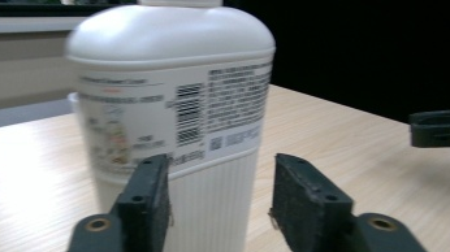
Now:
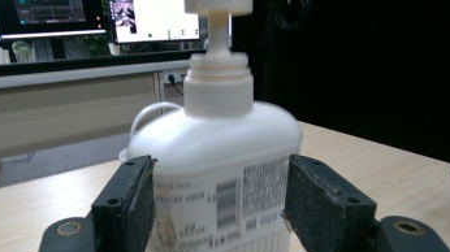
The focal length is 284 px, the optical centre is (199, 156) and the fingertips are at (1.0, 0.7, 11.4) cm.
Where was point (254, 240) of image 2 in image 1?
[219, 164]
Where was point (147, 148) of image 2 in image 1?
[92, 40]
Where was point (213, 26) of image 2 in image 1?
out of view
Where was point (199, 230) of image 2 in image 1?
[156, 143]
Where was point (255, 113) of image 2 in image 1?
[222, 10]
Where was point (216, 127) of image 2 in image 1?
[177, 17]
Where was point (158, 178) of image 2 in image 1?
[106, 74]
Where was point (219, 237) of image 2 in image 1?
[179, 154]
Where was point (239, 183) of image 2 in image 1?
[204, 91]
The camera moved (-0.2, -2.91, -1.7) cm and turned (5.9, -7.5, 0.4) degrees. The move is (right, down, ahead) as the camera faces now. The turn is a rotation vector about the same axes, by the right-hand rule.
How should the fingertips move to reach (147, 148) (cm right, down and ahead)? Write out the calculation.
Match in image 1: (92, 40)
Lens distortion: small
With the camera's turn undone = (92, 40) rotated by (-5.9, 7.5, -0.4) degrees = (135, 77)
Disparity in y = 77 - 148 = -71 px
Pixels from centre = 77 - 156 = -79 px
Depth = (focal length * move down - pixels from centre * move ahead) / disparity = (284 * (-2.91) - (-79) * (-1.7)) / (-71) = (-826.44 - 134.3) / (-71) = -960.74 / (-71) = 13.5 cm
Right of the camera = (x - centre x) * depth / focal length = (147 - 199) * 13.5 / 284 = -2.5 cm
Down from the camera = (y - centre y) * depth / focal length = (148 - 156) * 13.5 / 284 = -0.4 cm
From the fingertips = (right, down, depth) - fingertips = (-2.5, -0.4, 13.5) - (1.0, 0.7, 11.4) = (-3.5, -1.1, 2.1) cm
Between the fingers? no
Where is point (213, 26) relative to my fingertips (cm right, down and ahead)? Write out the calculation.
Match in image 1: out of view, so can't triangulate
Estimated depth ~ 12.9 cm
Right of the camera = (x - centre x) * depth / focal length = (213 - 199) * 12.9 / 284 = 0.6 cm
Down from the camera = (y - centre y) * depth / focal length = (26 - 156) * 12.9 / 284 = -5.9 cm
From the fingertips = (right, down, depth) - fingertips = (0.6, -5.9, 12.9) - (1.0, 0.7, 11.4) = (-0.4, -6.6, 1.5) cm
Between the fingers? no
